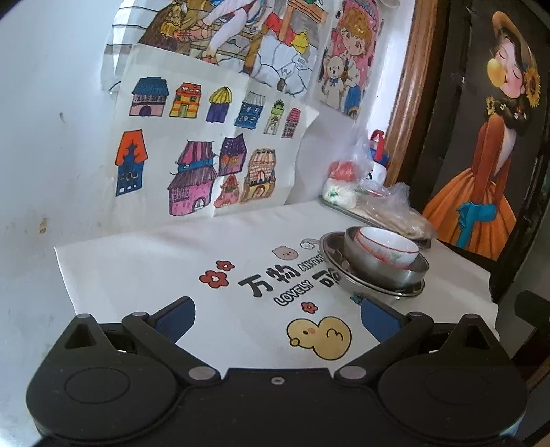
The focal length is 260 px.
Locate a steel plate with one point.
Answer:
(334, 252)

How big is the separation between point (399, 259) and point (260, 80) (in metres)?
0.34

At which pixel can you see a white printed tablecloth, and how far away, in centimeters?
[193, 261], 29.7 centimeters

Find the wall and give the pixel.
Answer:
(52,138)

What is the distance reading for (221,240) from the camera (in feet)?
1.18

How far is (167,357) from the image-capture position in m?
0.06

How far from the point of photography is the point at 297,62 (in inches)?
15.49

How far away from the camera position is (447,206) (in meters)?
0.93

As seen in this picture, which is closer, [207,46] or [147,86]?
[147,86]

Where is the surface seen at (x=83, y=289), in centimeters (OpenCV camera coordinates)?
(-19.4, 5.2, 19.8)

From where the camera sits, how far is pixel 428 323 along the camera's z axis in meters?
0.08

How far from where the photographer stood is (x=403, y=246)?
0.33 meters

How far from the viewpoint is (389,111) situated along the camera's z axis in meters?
0.69

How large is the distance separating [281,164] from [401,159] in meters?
0.44

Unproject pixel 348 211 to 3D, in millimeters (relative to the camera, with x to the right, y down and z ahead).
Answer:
(177, -65, 621)

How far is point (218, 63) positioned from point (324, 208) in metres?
0.42

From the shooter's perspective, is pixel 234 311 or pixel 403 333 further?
pixel 234 311

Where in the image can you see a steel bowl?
(375, 272)

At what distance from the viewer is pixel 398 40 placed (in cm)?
58.8

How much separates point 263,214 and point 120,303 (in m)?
0.33

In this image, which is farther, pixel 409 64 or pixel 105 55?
pixel 409 64
